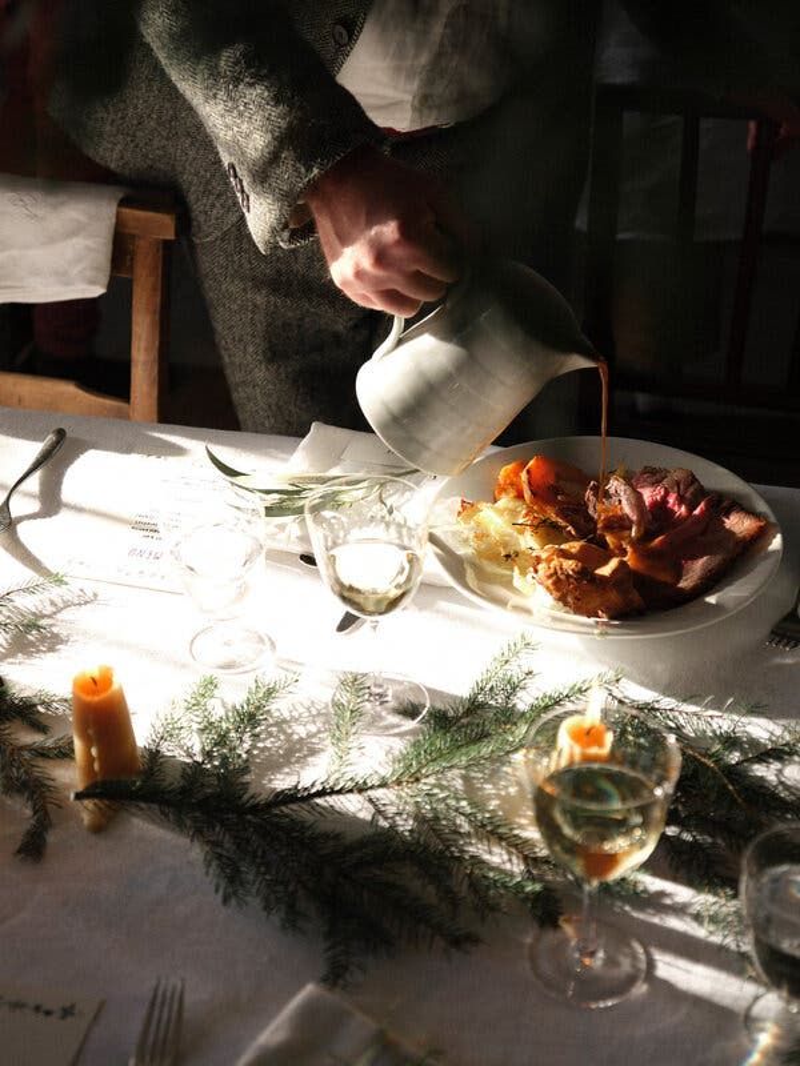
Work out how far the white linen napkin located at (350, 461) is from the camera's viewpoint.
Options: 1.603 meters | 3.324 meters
1.603 meters

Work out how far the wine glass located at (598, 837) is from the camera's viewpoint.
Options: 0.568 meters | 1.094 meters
1.094 meters

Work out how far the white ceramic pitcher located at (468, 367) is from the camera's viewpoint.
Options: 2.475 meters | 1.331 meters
1.331 meters

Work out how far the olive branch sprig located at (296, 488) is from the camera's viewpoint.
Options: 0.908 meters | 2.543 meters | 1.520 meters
1.520 meters

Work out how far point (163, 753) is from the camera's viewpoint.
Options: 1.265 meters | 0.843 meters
1.265 meters

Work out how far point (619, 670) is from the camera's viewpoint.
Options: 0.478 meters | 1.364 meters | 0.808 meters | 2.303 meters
1.364 meters

